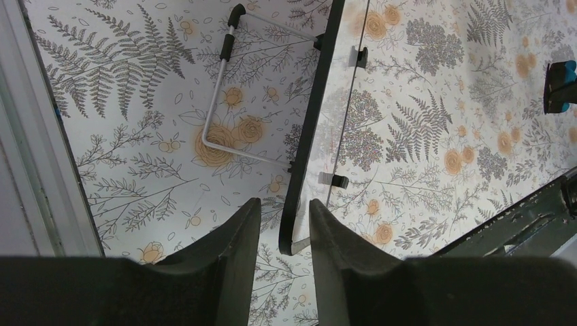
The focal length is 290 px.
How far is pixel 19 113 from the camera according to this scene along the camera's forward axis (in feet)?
0.762

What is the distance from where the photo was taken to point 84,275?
0.033 meters

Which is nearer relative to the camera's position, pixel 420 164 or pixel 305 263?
pixel 305 263

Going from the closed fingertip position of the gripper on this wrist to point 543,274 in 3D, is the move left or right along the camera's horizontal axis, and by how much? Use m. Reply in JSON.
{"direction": "right", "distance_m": 0.032}

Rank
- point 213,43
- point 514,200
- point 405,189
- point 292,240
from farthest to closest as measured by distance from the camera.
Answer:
point 514,200 → point 405,189 → point 213,43 → point 292,240

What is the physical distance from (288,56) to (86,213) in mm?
258

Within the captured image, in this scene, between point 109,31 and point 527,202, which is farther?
point 527,202

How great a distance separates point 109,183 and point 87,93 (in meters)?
0.081

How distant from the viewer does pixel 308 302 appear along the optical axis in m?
0.329

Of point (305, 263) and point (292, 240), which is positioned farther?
point (305, 263)

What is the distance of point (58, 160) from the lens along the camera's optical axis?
0.789ft

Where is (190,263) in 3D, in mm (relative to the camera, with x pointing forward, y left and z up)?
(70, 24, -24)

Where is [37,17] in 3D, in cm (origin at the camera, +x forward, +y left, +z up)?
(24.2, 21.0, 12.3)

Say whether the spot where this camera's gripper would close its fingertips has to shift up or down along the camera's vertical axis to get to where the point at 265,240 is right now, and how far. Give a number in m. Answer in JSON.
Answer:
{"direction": "down", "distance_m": 0.060}

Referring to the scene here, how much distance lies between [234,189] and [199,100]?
9.7 centimetres

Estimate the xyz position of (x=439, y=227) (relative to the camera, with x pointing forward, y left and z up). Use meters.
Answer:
(0.429, -0.222, -0.092)

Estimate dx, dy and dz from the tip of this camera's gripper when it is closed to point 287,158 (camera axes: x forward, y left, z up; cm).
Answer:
(18.2, 0.0, 2.8)

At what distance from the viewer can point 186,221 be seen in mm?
280

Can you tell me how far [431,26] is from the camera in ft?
1.487

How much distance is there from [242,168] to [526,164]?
54.4 centimetres

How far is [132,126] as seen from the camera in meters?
0.266

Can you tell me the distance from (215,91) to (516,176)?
1.791 feet

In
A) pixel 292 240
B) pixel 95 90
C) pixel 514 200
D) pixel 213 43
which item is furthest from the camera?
pixel 514 200

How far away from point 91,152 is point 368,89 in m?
0.321

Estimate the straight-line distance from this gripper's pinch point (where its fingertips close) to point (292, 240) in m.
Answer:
0.026

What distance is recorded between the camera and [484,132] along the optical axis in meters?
0.493

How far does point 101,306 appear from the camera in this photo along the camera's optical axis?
0.031 metres
